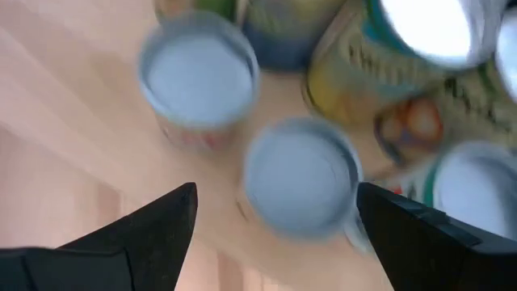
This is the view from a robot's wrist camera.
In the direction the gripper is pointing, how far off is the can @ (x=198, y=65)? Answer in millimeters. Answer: Looks like 54 mm.
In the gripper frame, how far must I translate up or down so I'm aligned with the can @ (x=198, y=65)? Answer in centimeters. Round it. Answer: The gripper should go 5 cm up.
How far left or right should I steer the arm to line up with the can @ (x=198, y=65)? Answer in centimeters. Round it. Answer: About 4 cm to the left, I think.
